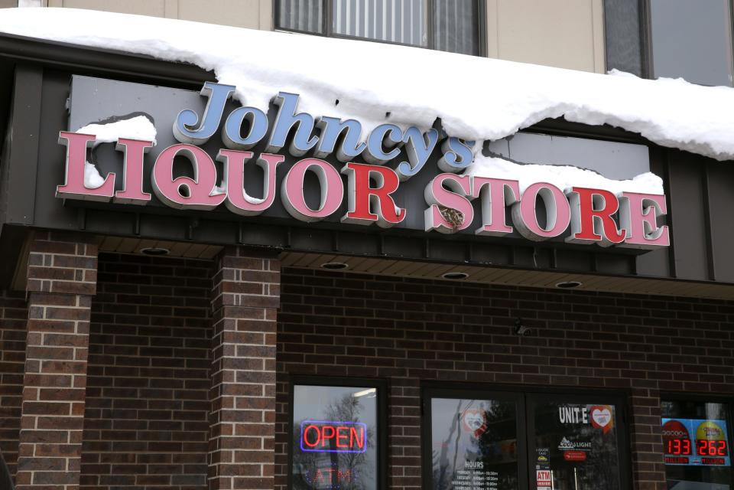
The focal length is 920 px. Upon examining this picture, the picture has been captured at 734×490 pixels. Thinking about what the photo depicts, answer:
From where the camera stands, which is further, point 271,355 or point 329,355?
point 329,355

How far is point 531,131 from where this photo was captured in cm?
816

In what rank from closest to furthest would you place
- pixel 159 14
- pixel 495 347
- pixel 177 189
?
1. pixel 177 189
2. pixel 159 14
3. pixel 495 347

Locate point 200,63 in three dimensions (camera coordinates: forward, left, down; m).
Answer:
(7.14, 1.30, -1.41)

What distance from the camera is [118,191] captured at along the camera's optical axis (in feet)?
21.5

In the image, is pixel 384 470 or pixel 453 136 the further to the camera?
pixel 384 470

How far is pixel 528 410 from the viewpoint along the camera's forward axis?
9.93 meters

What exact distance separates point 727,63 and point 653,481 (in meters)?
4.65

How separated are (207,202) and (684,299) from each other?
636 centimetres

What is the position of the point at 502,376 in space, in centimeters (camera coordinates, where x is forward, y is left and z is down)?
(985, -146, 141)

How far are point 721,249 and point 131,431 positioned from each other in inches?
228

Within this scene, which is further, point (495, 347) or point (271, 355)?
point (495, 347)

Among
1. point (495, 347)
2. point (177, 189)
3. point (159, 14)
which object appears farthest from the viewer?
point (495, 347)

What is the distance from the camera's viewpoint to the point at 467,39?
9297 mm

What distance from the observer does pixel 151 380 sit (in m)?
8.61

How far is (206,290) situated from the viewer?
29.5 feet

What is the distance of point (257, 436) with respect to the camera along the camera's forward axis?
690 centimetres

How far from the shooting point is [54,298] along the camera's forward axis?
6.66 metres

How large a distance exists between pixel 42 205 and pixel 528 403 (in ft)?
18.6

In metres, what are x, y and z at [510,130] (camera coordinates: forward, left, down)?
(7.89, -1.24, -0.99)

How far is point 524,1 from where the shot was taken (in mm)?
9375

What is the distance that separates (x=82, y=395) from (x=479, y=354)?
4.60 m

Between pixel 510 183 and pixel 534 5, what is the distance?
8.53ft
